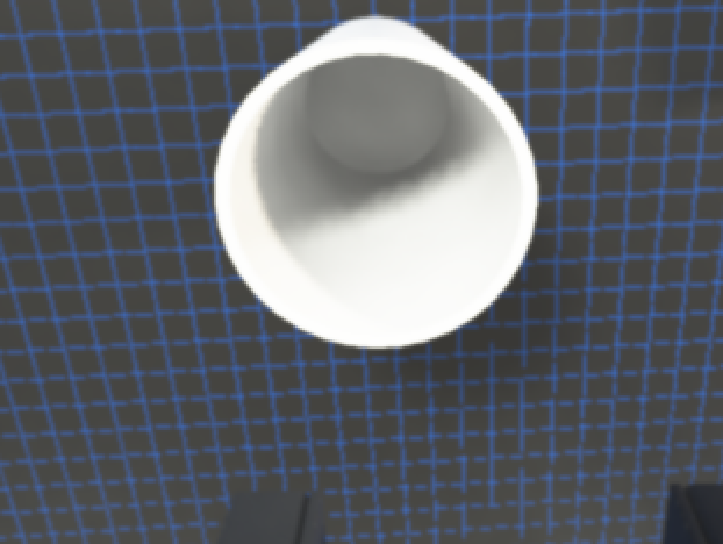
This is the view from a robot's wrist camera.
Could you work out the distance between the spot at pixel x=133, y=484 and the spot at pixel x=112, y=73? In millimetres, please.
My estimate is 173 mm.
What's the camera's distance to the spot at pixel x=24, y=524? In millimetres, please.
Somewhere near 413 mm.
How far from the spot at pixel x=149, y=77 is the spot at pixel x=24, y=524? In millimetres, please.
Approximately 207 mm.
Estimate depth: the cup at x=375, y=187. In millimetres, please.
I'd say 333 mm.
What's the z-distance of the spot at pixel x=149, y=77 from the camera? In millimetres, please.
336 mm from the camera.
